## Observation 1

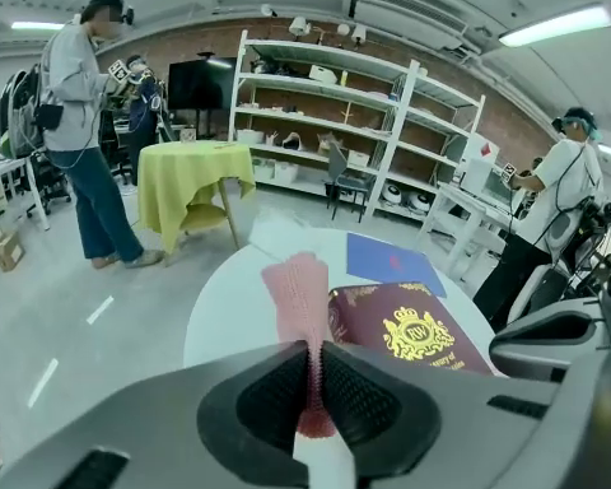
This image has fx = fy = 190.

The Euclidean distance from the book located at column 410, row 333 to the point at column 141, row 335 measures 1183 mm.
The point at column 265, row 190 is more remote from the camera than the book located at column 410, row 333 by 2377 mm.
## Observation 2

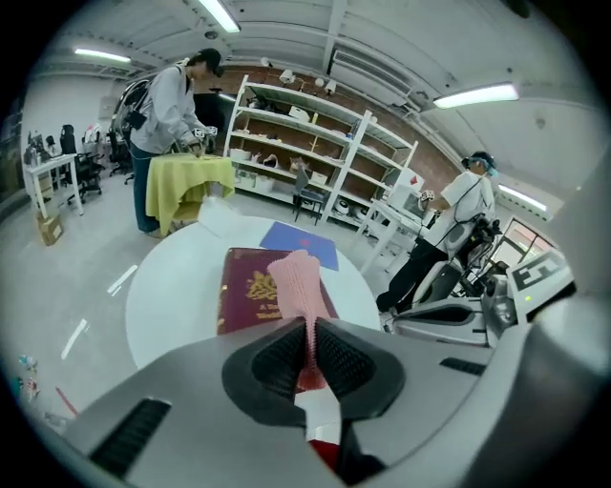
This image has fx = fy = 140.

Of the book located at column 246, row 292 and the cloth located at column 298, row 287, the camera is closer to the cloth.
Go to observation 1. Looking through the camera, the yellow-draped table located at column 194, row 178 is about 785 mm away.
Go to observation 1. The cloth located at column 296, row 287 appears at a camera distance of 114 mm.
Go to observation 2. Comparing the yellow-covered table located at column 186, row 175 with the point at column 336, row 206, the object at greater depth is the point at column 336, row 206.
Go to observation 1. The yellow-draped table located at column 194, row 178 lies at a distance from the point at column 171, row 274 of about 716 mm.
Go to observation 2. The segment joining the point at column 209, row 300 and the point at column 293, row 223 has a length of 1926 mm.
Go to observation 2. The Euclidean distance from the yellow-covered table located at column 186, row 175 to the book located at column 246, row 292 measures 945 mm.
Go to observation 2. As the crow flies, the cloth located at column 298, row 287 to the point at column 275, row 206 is 2446 mm.
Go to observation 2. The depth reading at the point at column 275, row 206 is 2383 mm.
